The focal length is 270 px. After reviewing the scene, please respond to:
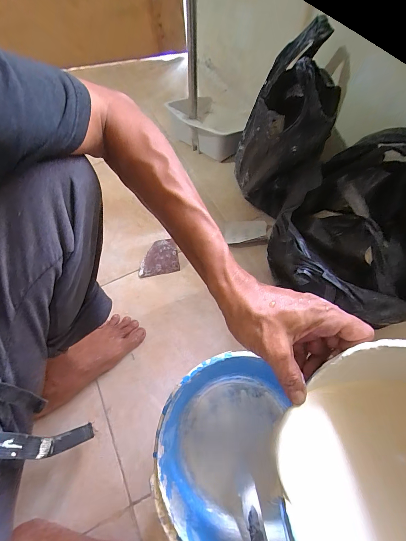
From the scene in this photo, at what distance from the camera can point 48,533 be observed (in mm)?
382

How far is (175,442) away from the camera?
370 mm

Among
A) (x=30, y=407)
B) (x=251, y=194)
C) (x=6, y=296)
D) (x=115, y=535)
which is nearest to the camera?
(x=6, y=296)

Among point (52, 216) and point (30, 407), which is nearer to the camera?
point (52, 216)

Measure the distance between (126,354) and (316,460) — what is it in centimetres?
39.0

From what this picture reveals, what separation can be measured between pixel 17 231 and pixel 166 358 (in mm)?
366

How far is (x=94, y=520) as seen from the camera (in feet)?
1.392

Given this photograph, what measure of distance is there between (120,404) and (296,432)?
1.197ft

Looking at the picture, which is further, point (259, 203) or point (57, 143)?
point (259, 203)

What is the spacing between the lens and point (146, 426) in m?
0.482

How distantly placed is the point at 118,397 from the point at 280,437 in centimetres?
36.0

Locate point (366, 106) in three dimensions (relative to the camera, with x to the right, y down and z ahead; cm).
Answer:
(33.7, -33.9, 55.8)

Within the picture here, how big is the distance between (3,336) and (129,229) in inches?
16.90

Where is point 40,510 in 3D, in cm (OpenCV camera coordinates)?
(-25.7, 37.9, 42.8)

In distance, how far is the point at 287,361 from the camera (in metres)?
0.228

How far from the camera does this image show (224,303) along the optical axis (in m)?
0.254

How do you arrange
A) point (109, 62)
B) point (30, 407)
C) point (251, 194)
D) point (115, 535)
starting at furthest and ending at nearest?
point (109, 62)
point (251, 194)
point (115, 535)
point (30, 407)

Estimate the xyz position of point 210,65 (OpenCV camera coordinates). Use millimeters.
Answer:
(28, -786, 1036)

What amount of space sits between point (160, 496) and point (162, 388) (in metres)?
0.227

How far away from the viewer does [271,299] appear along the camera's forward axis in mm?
240

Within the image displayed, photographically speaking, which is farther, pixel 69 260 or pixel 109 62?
pixel 109 62

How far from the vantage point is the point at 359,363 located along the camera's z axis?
0.769ft

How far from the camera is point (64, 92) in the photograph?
0.768ft
